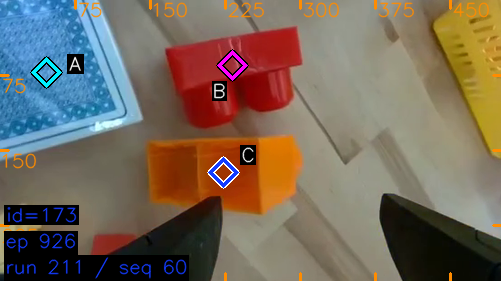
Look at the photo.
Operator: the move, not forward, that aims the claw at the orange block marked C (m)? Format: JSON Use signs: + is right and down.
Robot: {"right_m": -0.035, "down_m": -0.006}
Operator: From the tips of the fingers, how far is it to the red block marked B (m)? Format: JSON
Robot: {"estimate_m": 0.075}
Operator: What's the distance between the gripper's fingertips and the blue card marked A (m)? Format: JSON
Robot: {"estimate_m": 0.122}
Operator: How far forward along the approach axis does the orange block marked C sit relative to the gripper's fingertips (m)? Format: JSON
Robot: {"estimate_m": 0.024}
